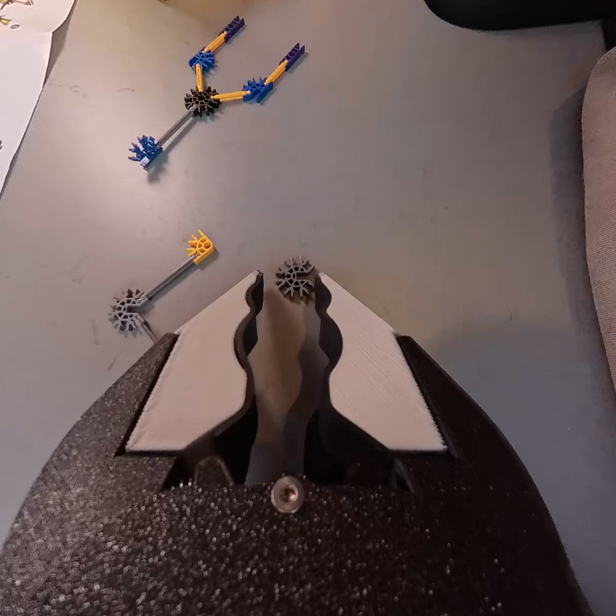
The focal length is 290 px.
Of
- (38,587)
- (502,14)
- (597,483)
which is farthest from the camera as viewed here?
(502,14)

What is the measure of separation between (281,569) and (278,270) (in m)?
0.13

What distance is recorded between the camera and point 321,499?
5.1 cm

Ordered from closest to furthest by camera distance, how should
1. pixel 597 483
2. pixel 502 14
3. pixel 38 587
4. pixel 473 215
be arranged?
pixel 38 587, pixel 597 483, pixel 473 215, pixel 502 14

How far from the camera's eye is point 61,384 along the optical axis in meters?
0.14

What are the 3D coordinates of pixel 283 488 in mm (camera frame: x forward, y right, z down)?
(55, -5, 34)

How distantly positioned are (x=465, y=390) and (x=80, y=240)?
0.729 ft

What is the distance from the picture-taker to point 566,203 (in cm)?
17.3

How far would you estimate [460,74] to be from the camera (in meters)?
0.20

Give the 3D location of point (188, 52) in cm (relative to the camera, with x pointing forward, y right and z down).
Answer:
(20.5, -8.6, -18.2)

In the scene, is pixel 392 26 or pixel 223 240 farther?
pixel 392 26

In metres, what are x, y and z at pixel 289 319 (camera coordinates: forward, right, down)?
(0.153, -0.010, 0.006)

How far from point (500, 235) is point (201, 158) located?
18.0cm

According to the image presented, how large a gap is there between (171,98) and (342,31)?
130 mm

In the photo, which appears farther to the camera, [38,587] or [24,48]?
[24,48]

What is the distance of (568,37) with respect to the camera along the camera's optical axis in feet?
0.68

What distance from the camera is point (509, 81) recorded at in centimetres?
19.8

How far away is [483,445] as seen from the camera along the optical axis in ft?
0.22

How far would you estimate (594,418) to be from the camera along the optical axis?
0.466ft

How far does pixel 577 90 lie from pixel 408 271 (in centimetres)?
16.9

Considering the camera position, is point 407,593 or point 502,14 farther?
point 502,14

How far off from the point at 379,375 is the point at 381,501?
0.112ft

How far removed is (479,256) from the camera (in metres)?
0.16
